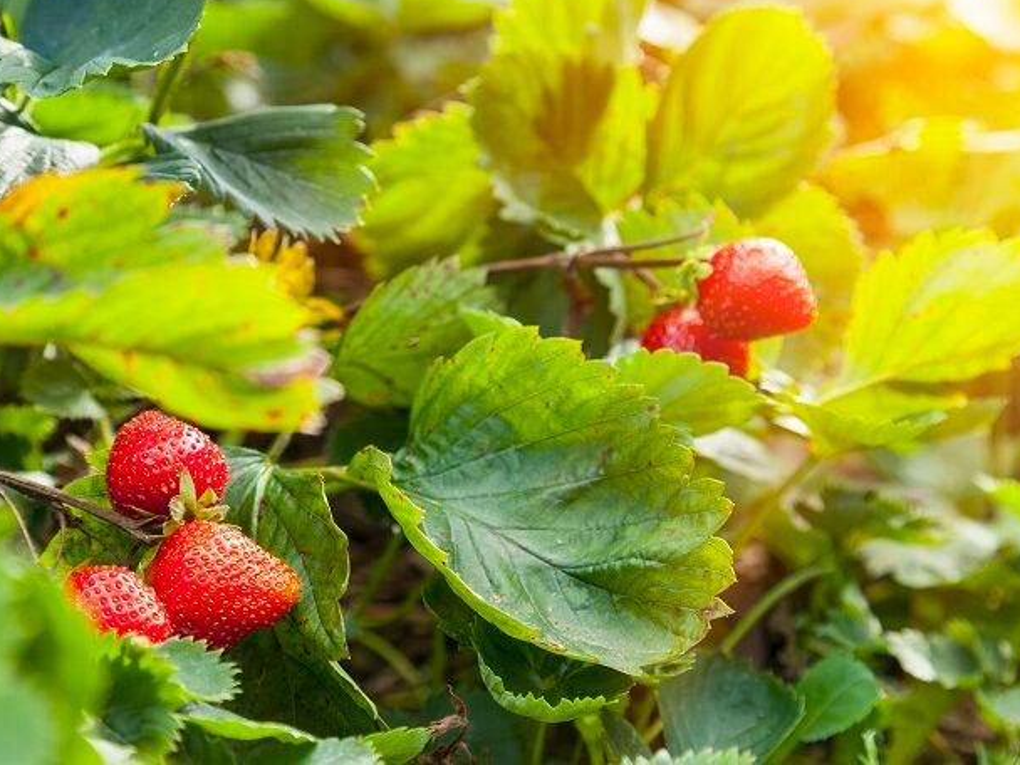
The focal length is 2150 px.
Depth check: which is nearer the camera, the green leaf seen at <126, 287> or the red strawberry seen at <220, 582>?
The green leaf, I think.

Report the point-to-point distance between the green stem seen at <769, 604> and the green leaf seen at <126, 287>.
Around 0.280 meters, point to point.

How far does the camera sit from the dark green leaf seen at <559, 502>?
I'd say 0.440 meters.

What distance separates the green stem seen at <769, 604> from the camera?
Around 0.561 meters.

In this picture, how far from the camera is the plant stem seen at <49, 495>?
About 0.401 meters.

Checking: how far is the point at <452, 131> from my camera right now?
Close to 0.570 meters.

